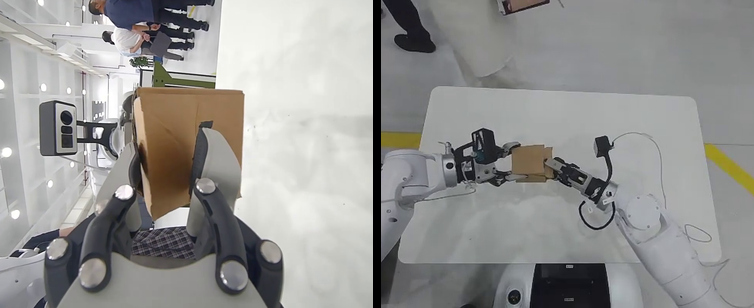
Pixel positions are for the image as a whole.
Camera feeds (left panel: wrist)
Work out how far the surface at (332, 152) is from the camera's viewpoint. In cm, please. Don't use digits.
Twenty-one centimetres.
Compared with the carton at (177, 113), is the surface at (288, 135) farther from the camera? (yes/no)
Yes.
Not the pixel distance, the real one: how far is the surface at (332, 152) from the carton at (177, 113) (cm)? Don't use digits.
Nineteen centimetres.
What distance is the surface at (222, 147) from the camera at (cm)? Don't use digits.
Ten centimetres.
